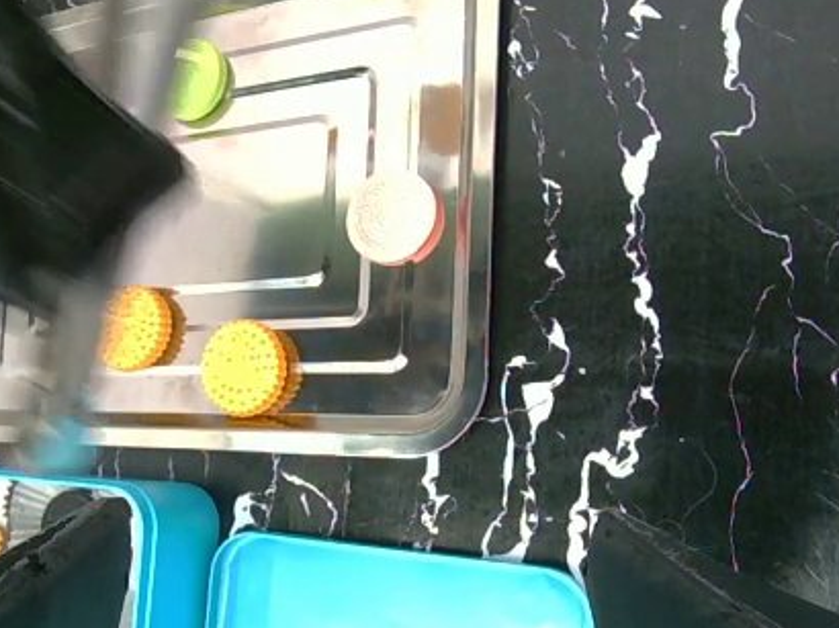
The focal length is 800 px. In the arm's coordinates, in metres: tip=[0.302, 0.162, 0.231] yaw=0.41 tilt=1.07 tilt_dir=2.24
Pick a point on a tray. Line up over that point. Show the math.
Tray: pixel (359, 41)
Spot straight below the gripper: (570, 530)
Error right in the image ≈ -0.092 m
Error up in the image ≈ 0.245 m
Image right, in the arm's axes = (cos(yaw), sin(yaw)) = (cos(0.41), sin(0.41)) = (0.917, 0.399)
Image up, in the arm's axes = (-sin(yaw), cos(yaw)) = (-0.399, 0.917)
Move = error right × image right + error up × image up = -0.092 × (0.917, 0.399) + 0.245 × (-0.399, 0.917) = (-0.182, 0.188) m
Target = tip + move = (0.302, 0.162) + (-0.182, 0.188) = (0.120, 0.350) m
Length of the move = √((-0.182)² + 0.188²) = 0.262 m
Lined up to begin with (within 0.02 m)? 0.262 ≥ 0.02, so no
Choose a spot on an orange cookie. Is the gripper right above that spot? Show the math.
Orange cookie: pixel (140, 318)
Spot straight below the gripper: (570, 530)
Error right in the image ≈ -0.218 m
Error up in the image ≈ 0.115 m
Image right, in the arm's axes = (cos(yaw), sin(yaw)) = (cos(0.41), sin(0.41)) = (0.917, 0.399)
Image up, in the arm's axes = (-sin(yaw), cos(yaw)) = (-0.399, 0.917)
Move = error right × image right + error up × image up = -0.218 × (0.917, 0.399) + 0.115 × (-0.399, 0.917) = (-0.246, 0.018) m
Target = tip + move = (0.302, 0.162) + (-0.246, 0.018) = (0.056, 0.180) m
Length of the move = √((-0.246)² + 0.018²) = 0.247 m
Lined up (within 0.02 m)? 0.247 ≥ 0.02, so no
